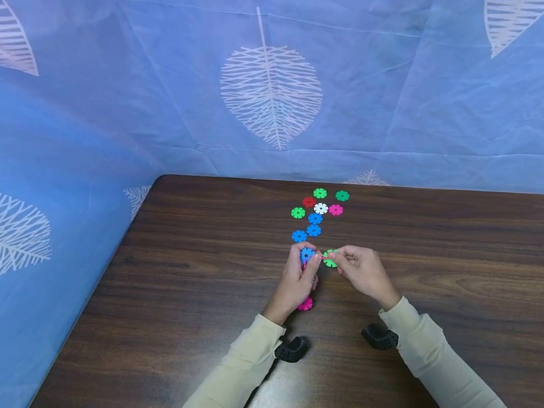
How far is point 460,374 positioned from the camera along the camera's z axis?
1.049 ft

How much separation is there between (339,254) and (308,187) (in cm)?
26.0

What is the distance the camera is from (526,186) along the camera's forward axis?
0.559 meters

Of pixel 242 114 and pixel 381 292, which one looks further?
pixel 242 114

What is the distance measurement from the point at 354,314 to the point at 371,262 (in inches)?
5.67

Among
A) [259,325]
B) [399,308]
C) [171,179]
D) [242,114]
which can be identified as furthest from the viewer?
[171,179]

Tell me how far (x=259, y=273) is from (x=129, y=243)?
0.303 metres

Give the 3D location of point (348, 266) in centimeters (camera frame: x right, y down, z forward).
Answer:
(12.3, 11.3, 42.6)

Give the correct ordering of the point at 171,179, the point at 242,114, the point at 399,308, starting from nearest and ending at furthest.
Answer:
the point at 399,308, the point at 242,114, the point at 171,179

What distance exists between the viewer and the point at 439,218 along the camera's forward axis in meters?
0.577

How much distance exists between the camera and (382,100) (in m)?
0.416

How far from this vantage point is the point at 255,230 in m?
0.610

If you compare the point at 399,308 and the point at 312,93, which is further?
the point at 312,93

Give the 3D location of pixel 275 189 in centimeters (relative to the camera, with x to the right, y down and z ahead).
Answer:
(1.0, -4.0, 67.7)

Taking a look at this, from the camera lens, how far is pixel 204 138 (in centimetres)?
56.5

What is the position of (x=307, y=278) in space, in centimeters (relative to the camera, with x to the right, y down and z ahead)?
(5.6, 13.1, 42.7)

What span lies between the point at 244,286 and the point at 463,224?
49.4 centimetres

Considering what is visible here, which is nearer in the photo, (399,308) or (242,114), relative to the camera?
(399,308)

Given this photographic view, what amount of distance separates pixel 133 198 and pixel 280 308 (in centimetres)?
45.4

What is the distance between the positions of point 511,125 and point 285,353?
55.0 cm

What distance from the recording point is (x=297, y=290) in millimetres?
416

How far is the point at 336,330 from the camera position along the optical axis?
471 millimetres

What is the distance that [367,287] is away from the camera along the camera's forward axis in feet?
1.297
